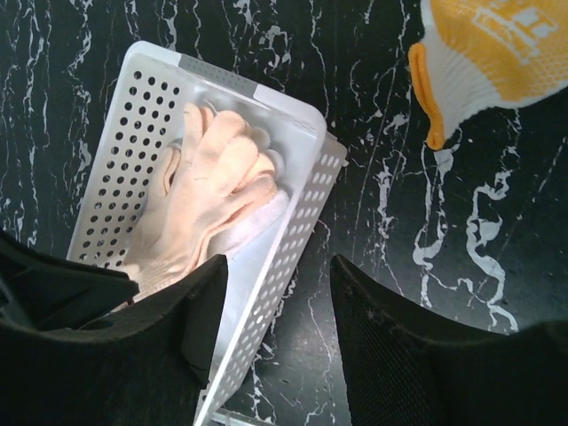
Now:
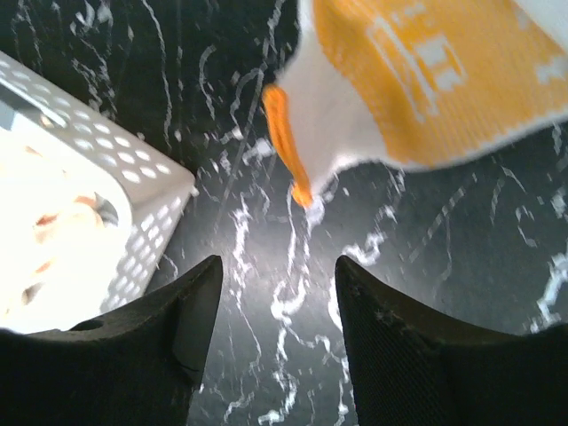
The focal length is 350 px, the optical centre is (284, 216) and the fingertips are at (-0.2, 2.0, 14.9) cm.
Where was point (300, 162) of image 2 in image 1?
[434, 99]
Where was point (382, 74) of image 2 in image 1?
[488, 43]
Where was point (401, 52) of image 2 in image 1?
[501, 23]
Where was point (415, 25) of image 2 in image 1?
[510, 4]
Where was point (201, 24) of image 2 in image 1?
[350, 49]
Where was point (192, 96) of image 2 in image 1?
[344, 95]
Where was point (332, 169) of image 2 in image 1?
[457, 118]
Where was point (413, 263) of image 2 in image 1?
[541, 192]
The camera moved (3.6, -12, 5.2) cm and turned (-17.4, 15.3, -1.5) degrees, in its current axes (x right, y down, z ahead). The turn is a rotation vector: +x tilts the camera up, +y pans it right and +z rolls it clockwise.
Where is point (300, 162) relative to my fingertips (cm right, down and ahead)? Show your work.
Match in image 1: (434, 99)
Lens distortion: small
Without the rotation = (434, 99) rotated by (17.4, -15.3, 1.5) degrees = (351, -18)
Parallax in y = -18 - 162 = -180 px
Pixels from centre = -18 - 216 = -234 px
Depth = (focal length * move down - pixels from centre * move ahead) / parallax = (350 * (-12) - (-234) * 5.2) / (-180) = (-4200 - (-1216.8)) / (-180) = -2983.2 / (-180) = 16.6 cm
Right of the camera = (x - centre x) * depth / focal length = (300 - 284) * 16.6 / 350 = 0.8 cm
Down from the camera = (y - centre y) * depth / focal length = (162 - 216) * 16.6 / 350 = -2.6 cm
Offset = (right, down, depth) - fingertips = (0.8, -2.6, 16.6) - (-0.2, 2.0, 14.9) = (1.0, -4.6, 1.7) cm
Would the fingertips close on that exact spot? no
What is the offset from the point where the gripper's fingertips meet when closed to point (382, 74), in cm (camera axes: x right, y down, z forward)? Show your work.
Match in image 1: (488, 43)
Lens distortion: small
Without the rotation = (488, 43) rotated by (17.4, -15.3, 1.5) degrees = (412, -78)
Parallax in y = -78 - 74 = -152 px
Pixels from centre = -78 - 216 = -294 px
Depth = (focal length * move down - pixels from centre * move ahead) / parallax = (350 * (-12) - (-294) * 5.2) / (-152) = (-4200 - (-1528.8)) / (-152) = -2671.2 / (-152) = 17.6 cm
Right of the camera ~ 4.9 cm
Down from the camera ~ -7.3 cm
Offset = (right, down, depth) - fingertips = (4.9, -7.3, 17.6) - (-0.2, 2.0, 14.9) = (5.1, -9.3, 2.7) cm
Would the fingertips close on that exact spot? no
